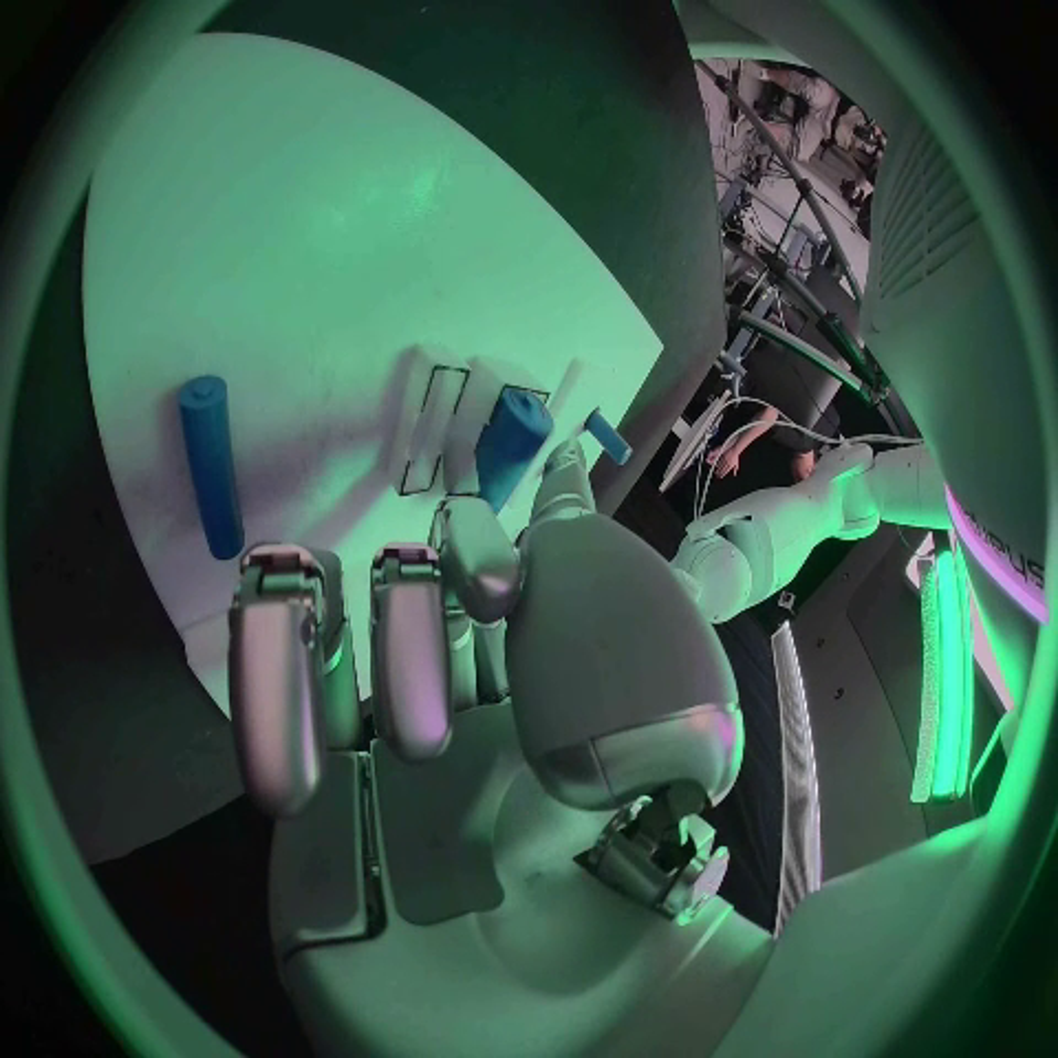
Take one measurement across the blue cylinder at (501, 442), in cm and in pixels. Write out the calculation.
Real size ≈ 2.4 cm
Edges: (484, 432), (529, 459)
Size in the image = √((529 − 484)² + (459 − 432)²) = 52 px
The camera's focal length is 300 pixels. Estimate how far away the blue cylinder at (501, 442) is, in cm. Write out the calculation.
Distance from the camera = focal length × real size / size in the image = 300 × 2.4 / 52 = 13.8 cm
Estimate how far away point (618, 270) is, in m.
0.159
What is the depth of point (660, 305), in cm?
22.5
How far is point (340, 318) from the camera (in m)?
0.078
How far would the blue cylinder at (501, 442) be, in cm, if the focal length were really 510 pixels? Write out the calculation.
Distance from the camera = focal length × real size / size in the image = 510 × 2.4 / 52 = 23.5 cm
